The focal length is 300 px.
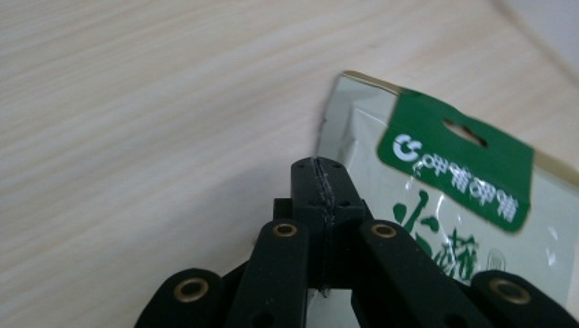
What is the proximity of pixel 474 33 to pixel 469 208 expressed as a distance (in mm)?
103

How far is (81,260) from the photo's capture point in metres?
0.119

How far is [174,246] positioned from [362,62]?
130 mm

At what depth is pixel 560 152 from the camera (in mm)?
147

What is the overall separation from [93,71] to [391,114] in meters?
0.149

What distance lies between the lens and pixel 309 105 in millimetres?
149

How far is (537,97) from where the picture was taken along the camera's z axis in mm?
156

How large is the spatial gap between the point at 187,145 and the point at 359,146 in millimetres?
78

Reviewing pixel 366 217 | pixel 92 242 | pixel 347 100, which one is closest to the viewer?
pixel 366 217

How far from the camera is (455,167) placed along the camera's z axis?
138 millimetres

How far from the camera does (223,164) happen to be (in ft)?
0.445

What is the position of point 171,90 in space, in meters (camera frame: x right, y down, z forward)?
(-0.058, -0.036, 0.147)

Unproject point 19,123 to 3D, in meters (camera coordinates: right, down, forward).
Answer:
(-0.125, -0.019, 0.137)

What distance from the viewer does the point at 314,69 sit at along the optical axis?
156 mm

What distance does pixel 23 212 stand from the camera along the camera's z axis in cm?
12.4

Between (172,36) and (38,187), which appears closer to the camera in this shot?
(38,187)

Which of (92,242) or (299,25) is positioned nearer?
(92,242)

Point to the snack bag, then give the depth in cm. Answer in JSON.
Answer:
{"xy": [451, 190], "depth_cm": 13.5}
